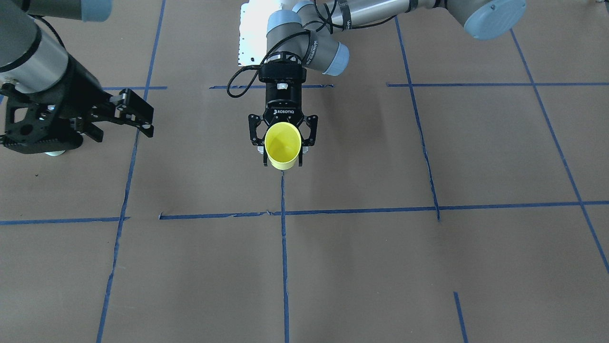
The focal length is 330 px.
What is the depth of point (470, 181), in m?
0.892
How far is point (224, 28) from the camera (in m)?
1.082
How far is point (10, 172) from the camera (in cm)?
84.8
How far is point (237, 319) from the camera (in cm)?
73.1
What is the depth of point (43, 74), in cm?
37.4
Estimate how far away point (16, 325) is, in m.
0.707
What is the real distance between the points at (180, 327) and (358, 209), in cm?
49.6
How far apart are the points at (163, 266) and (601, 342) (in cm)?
102.0
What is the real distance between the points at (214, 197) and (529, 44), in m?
1.152
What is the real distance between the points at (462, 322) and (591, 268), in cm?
36.8
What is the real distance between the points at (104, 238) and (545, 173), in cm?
116.9
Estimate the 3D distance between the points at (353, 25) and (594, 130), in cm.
79.8
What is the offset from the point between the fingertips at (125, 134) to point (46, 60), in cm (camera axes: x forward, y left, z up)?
-18.9, -1.4, 6.1
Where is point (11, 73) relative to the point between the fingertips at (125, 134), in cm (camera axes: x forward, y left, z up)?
-20.5, 1.2, 4.2
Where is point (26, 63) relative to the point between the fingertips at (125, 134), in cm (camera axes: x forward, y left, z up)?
-20.6, -0.5, 5.2
